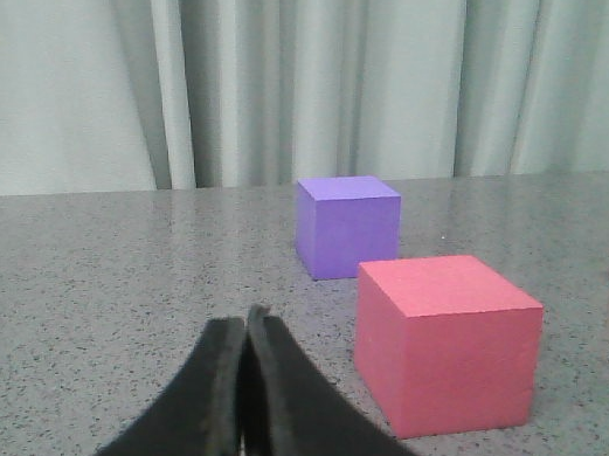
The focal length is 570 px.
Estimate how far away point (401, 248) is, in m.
0.463
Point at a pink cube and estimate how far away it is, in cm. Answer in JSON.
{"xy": [445, 353], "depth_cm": 23.9}
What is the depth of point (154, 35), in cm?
61.4
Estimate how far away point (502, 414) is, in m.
0.251
